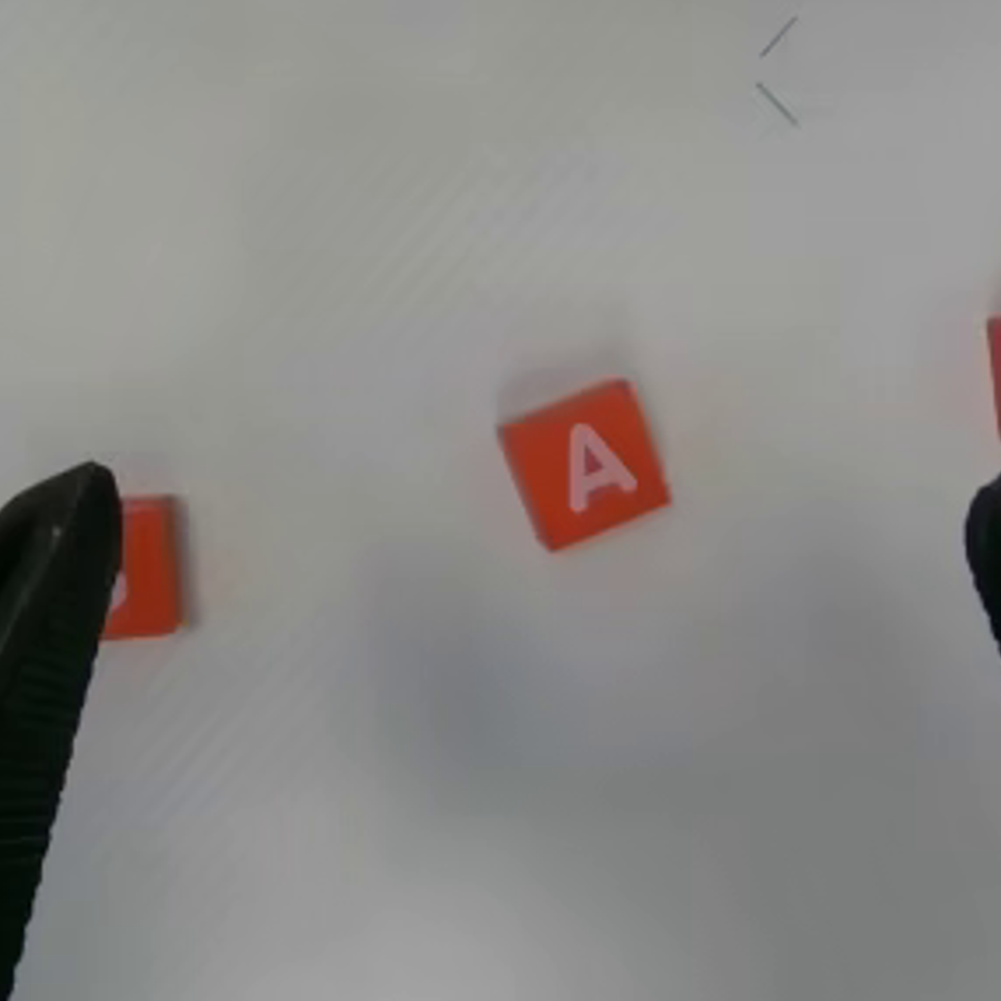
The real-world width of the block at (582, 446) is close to 3.1 centimetres.
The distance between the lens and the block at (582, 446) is 24.7 centimetres.
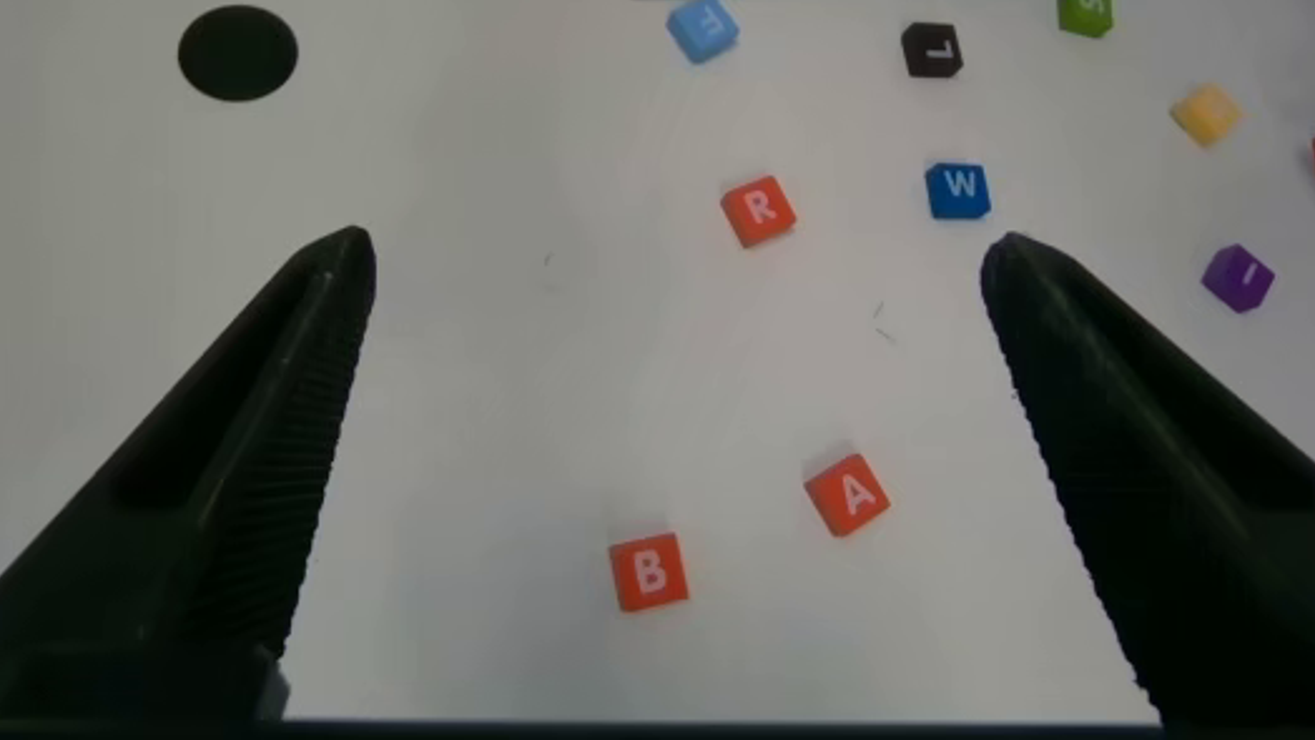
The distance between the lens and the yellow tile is 52.3 centimetres.
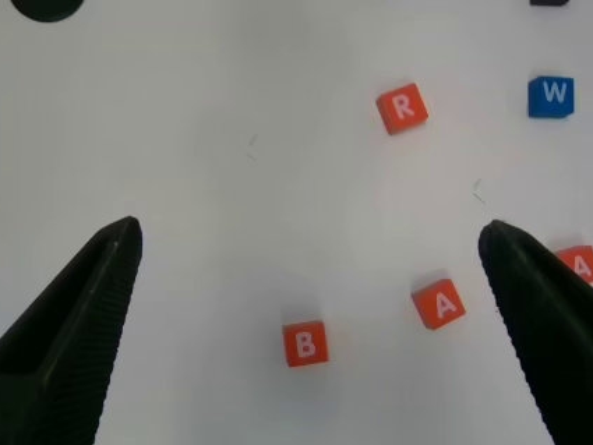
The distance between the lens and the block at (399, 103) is 34.4 centimetres.
